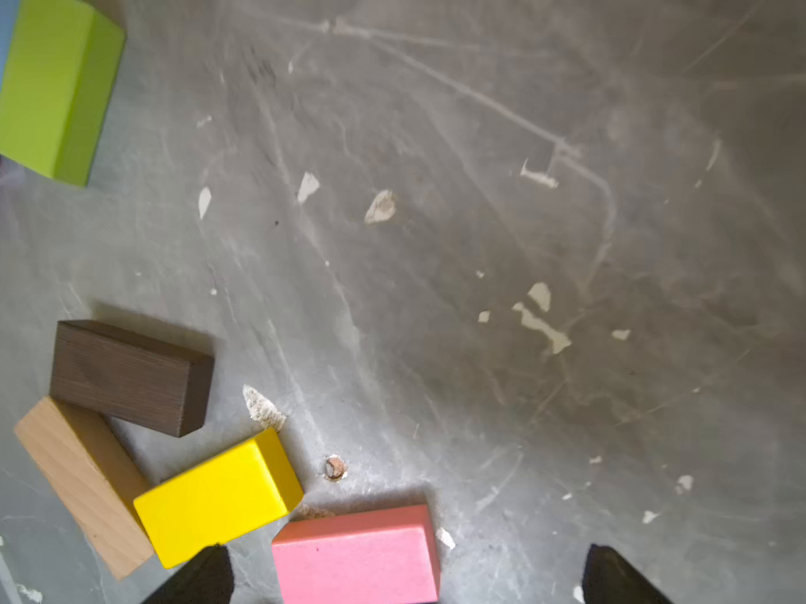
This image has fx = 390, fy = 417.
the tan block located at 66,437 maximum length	8 cm
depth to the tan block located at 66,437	16 cm
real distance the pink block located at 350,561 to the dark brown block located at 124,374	11 cm
